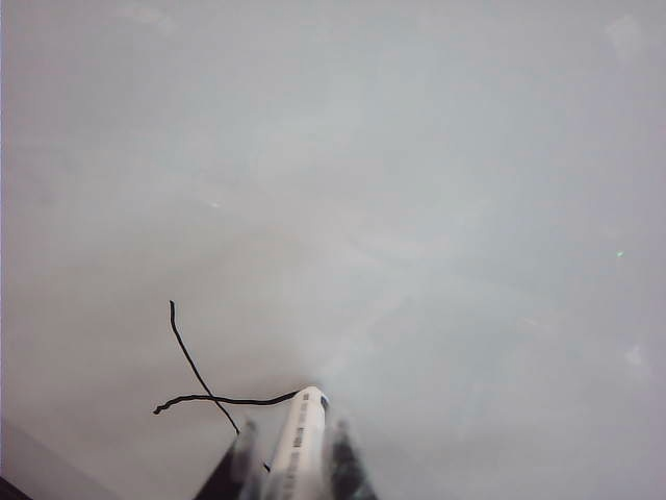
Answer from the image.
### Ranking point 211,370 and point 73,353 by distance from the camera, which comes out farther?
Point 73,353.

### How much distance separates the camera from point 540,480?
16.7 centimetres.

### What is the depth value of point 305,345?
19.5 centimetres.

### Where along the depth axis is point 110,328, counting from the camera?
23.9 centimetres.

